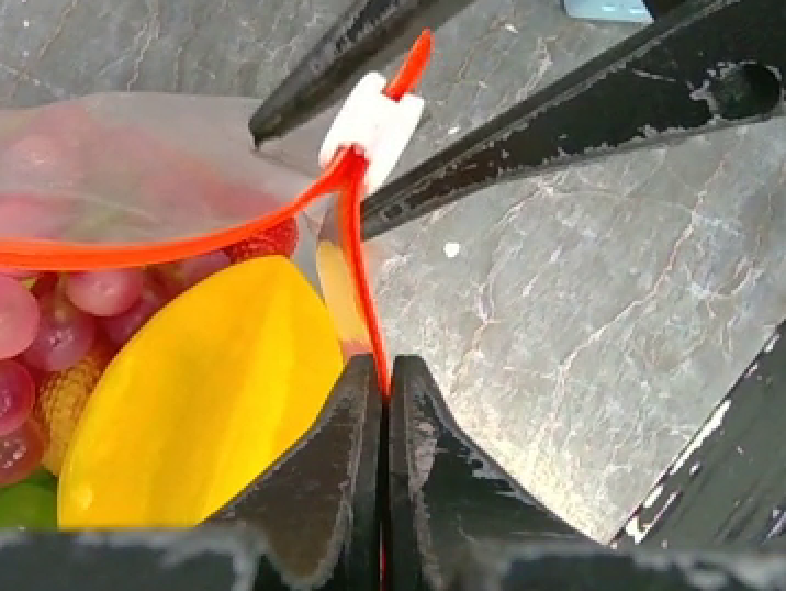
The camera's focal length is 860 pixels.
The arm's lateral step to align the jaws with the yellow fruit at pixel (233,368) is 3.5 cm left.
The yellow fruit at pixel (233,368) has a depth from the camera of 19.3 cm.
